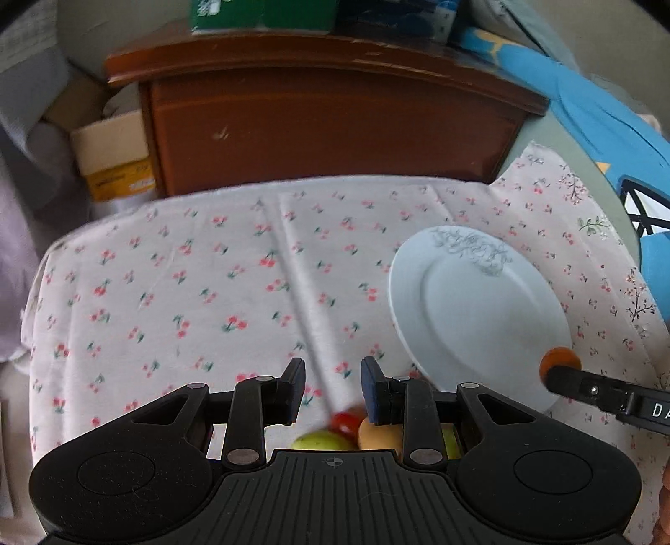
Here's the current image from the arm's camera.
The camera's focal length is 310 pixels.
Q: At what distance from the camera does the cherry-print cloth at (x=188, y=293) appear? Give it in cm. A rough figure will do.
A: Its depth is about 23 cm.
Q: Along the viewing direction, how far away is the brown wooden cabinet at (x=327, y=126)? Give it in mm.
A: The camera is 281 mm from the brown wooden cabinet at (x=327, y=126).
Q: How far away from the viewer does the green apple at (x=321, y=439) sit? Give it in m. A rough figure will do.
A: Somewhere near 0.17 m.
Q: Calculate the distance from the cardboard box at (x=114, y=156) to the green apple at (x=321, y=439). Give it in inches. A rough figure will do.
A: My estimate is 17 in.
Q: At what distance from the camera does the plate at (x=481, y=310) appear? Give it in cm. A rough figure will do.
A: Depth: 27 cm.
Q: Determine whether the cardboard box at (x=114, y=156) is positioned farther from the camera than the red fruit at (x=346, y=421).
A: Yes
